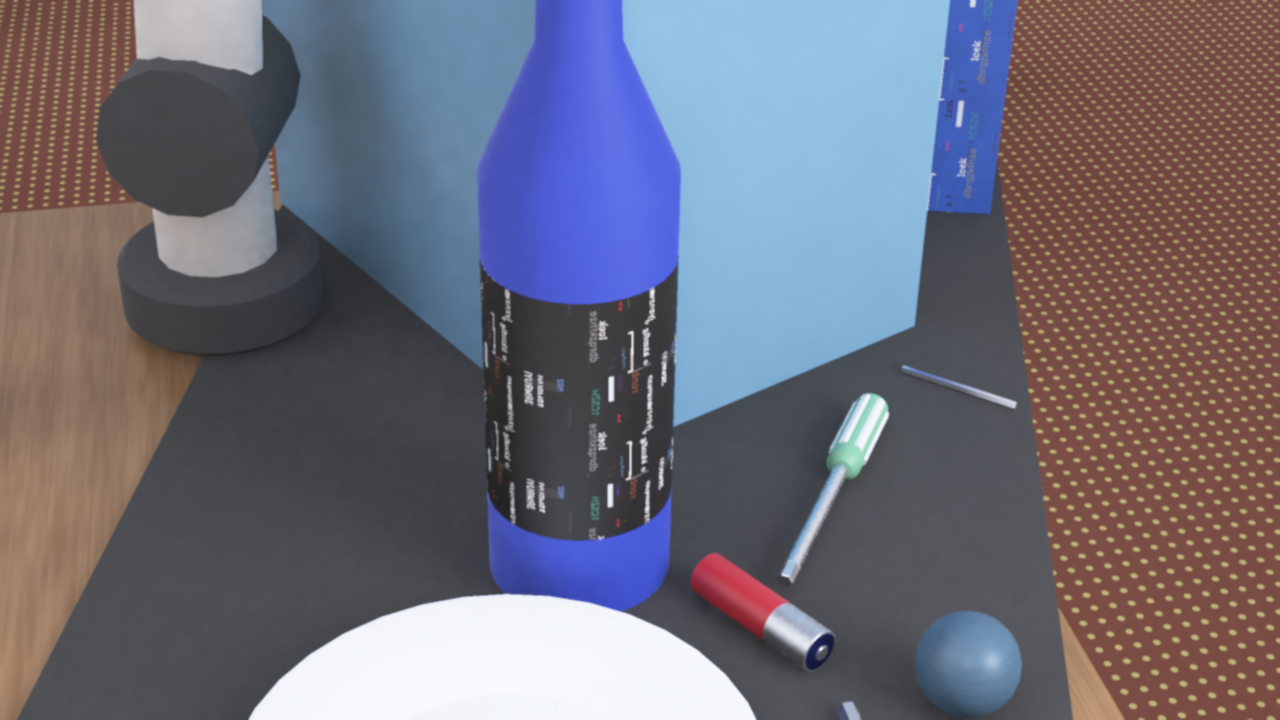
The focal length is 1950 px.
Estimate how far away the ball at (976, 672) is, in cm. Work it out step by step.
Actual size ≈ 3.9 cm
Edge pixels: (930, 626), (1005, 701)
Apparent size = √((1005 - 930)² + (701 - 626)²) = 106 px
Depth = focal length · actual size / apparent size = 1950 · 3.9 / 106 = 71.7 cm
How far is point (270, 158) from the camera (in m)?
2.875
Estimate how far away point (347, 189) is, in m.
1.010
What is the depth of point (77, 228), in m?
1.064
